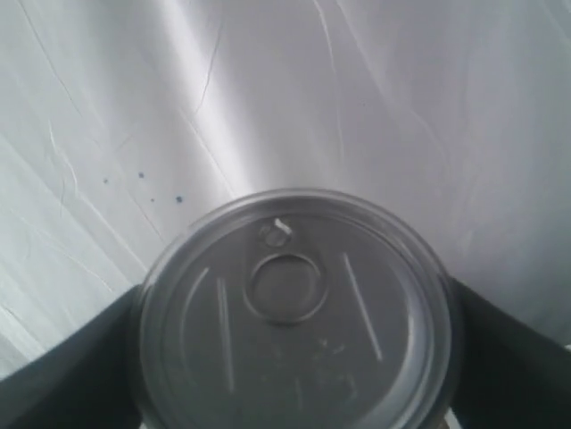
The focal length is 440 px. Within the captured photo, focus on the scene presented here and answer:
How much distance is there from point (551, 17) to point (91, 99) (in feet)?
1.720

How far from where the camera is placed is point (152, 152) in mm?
592

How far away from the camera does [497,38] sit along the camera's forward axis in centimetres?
45.0

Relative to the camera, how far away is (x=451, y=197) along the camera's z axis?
1.810 ft

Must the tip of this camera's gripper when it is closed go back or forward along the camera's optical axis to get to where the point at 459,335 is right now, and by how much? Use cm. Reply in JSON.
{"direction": "back", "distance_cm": 2.8}

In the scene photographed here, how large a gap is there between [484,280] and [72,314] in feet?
2.203

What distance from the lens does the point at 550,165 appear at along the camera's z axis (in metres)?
0.514

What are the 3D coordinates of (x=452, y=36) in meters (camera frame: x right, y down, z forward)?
(0.175, -0.165, 0.460)

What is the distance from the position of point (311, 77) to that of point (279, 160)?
0.114 m

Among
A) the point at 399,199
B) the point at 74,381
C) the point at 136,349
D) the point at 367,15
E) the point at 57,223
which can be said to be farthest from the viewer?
the point at 57,223

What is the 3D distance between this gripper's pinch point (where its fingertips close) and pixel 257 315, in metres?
0.020

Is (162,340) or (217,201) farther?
(217,201)

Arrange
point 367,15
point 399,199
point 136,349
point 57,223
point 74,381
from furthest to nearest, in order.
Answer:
point 57,223 > point 399,199 > point 367,15 > point 136,349 > point 74,381

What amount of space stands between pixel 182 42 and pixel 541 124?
1.361 ft

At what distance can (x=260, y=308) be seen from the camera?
10.2 centimetres

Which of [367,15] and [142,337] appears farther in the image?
[367,15]

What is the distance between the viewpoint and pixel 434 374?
0.311 ft

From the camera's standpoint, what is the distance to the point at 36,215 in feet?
2.216

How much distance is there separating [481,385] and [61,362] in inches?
2.95

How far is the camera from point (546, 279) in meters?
0.585

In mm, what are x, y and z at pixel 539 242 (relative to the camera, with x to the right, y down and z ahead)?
(323, 59, 562)

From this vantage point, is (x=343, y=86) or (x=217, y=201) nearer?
(x=343, y=86)

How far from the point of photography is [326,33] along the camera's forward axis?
1.588 feet

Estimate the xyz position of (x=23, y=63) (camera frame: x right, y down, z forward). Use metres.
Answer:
(-0.326, -0.166, 0.556)

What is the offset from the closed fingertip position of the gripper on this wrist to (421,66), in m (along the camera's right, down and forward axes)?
(0.150, -0.173, 0.362)

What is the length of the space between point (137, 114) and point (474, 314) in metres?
0.541

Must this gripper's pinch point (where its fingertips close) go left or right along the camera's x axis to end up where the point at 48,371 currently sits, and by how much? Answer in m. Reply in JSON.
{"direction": "left", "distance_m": 0.038}
